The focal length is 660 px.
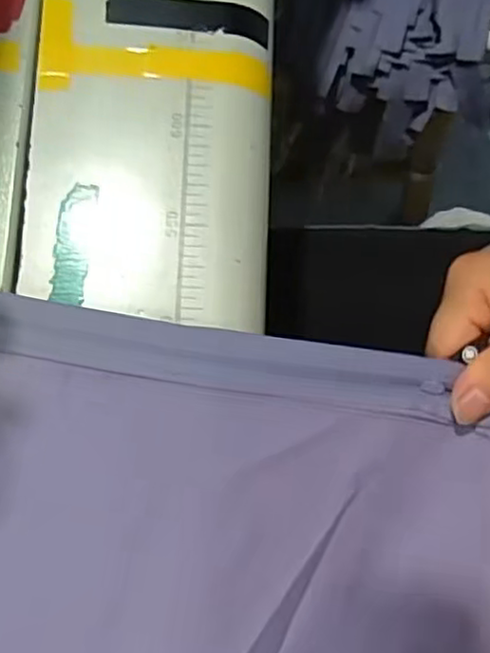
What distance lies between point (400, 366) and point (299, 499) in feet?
0.244

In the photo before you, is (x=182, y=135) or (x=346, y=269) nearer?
(x=182, y=135)

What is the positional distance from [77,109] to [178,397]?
147 mm

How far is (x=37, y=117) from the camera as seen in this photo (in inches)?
12.41

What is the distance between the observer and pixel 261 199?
1.042 ft

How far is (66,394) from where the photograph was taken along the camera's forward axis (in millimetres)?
289

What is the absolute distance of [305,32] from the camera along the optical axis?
0.684 meters

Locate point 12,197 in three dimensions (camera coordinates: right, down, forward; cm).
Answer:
(-11.0, -6.1, 30.9)

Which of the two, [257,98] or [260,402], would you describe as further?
[257,98]

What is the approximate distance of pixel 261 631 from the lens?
27.6cm

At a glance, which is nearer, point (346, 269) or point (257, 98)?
point (257, 98)

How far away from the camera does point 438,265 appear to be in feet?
1.711

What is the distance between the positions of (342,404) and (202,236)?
0.100 metres

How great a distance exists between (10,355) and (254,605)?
15.1 centimetres

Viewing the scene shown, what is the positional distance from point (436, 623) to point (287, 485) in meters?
0.080

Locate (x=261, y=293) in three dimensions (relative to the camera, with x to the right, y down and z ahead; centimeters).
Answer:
(0.7, -1.5, 30.6)

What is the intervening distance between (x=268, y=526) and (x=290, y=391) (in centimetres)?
5.9

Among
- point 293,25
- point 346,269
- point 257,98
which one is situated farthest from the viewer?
point 293,25

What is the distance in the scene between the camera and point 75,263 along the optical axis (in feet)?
0.989

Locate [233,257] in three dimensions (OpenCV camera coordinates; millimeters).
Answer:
(-6, -31, 306)

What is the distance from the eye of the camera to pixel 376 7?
26.69 inches

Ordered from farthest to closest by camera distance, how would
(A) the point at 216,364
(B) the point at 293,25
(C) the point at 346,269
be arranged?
(B) the point at 293,25
(C) the point at 346,269
(A) the point at 216,364

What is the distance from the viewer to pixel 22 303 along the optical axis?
0.954 feet
